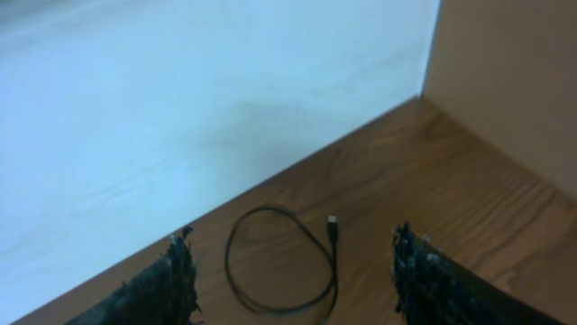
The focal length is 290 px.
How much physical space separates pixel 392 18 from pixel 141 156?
433 mm

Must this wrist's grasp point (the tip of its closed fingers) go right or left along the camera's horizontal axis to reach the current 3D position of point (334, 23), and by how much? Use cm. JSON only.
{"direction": "right", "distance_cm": 6.9}

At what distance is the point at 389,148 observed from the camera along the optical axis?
0.58m

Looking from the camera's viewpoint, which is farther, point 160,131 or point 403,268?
point 160,131

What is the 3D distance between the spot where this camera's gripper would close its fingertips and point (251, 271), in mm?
408

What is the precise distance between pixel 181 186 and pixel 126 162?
98 mm

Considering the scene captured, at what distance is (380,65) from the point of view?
520 millimetres

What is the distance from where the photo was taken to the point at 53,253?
1.401 ft

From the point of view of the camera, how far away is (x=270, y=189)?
1.860 feet

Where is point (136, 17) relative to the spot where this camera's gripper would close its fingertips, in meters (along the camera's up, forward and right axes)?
(0.184, 0.207, -0.155)

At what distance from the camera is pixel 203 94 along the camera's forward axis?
391 millimetres

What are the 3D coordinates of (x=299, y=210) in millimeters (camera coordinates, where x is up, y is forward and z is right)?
(-89, 526, 25)

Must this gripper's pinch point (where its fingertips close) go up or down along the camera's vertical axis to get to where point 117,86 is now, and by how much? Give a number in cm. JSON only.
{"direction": "up", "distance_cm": 12.1}

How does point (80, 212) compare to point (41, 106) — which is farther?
point (80, 212)

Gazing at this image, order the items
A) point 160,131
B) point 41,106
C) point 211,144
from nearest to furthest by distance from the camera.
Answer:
1. point 41,106
2. point 160,131
3. point 211,144

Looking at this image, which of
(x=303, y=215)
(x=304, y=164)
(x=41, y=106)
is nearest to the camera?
(x=41, y=106)

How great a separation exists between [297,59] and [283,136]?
0.459ft

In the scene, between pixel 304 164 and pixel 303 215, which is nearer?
pixel 303 215

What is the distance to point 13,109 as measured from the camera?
300 mm

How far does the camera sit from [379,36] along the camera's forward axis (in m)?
0.47

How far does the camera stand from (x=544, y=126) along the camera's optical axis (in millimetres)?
422

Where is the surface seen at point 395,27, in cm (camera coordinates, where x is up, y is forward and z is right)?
(21.9, 47.6, 17.9)

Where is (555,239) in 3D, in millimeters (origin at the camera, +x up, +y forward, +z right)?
(-112, 414, 386)

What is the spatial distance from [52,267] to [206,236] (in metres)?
0.23

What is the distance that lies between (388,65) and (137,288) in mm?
552

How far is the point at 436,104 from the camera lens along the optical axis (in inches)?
23.75

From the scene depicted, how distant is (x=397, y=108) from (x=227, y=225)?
1.417 feet
